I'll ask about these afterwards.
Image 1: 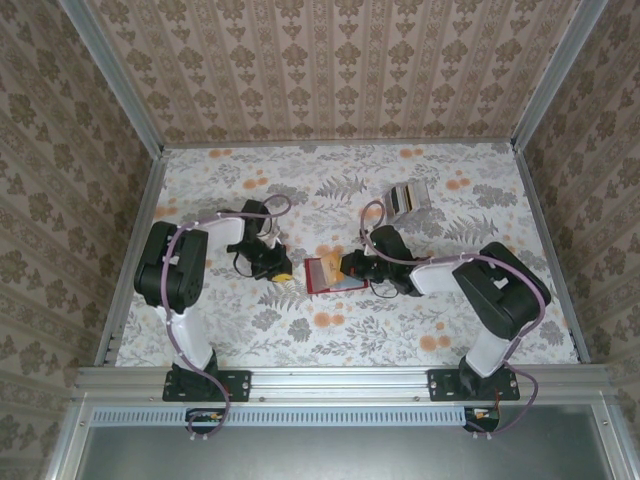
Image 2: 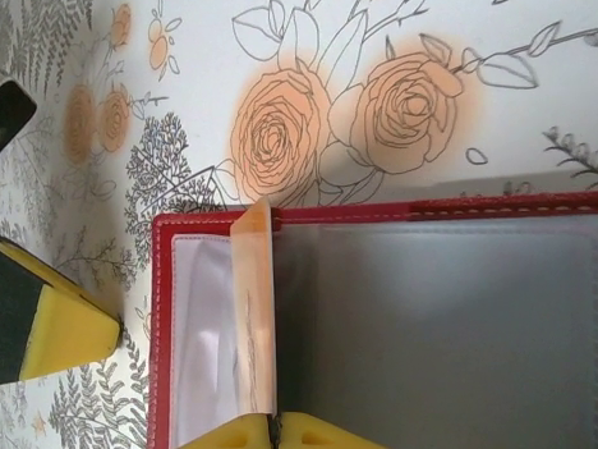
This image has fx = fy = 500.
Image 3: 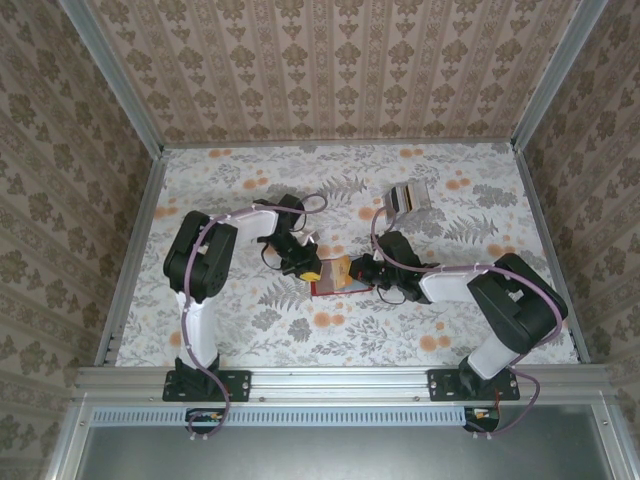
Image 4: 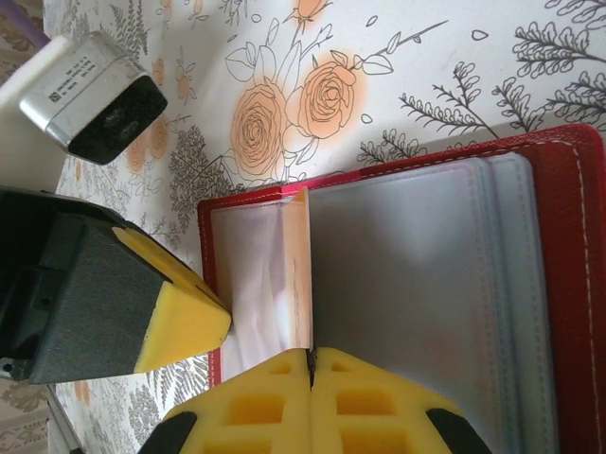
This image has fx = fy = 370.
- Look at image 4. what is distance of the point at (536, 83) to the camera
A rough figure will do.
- 8 cm
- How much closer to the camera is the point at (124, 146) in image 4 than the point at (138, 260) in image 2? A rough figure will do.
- 3 cm
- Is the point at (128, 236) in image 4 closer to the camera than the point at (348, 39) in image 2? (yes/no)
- No
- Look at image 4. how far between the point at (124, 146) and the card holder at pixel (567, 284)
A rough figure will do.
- 17 cm
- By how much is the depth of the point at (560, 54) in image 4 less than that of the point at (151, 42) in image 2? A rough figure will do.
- 11 cm
